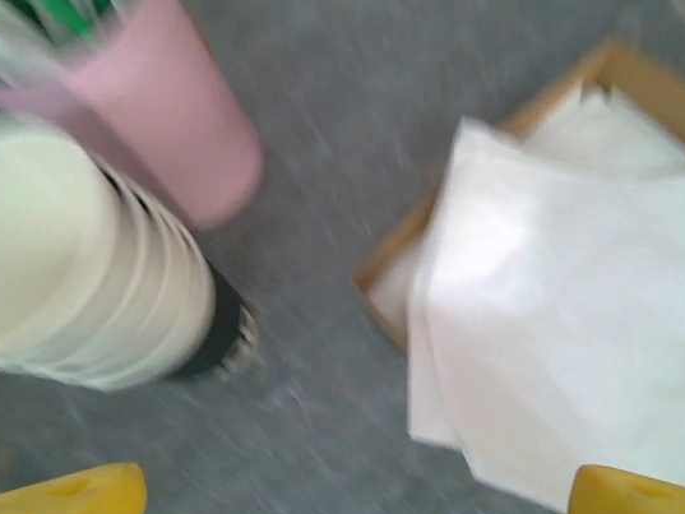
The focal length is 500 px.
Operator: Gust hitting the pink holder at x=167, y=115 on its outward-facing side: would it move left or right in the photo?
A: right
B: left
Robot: A
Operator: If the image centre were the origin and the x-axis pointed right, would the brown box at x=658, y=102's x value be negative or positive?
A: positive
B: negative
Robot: A
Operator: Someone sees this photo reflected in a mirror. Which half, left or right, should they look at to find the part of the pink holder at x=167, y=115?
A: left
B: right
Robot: B
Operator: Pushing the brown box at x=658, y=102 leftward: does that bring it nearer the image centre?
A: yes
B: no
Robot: A
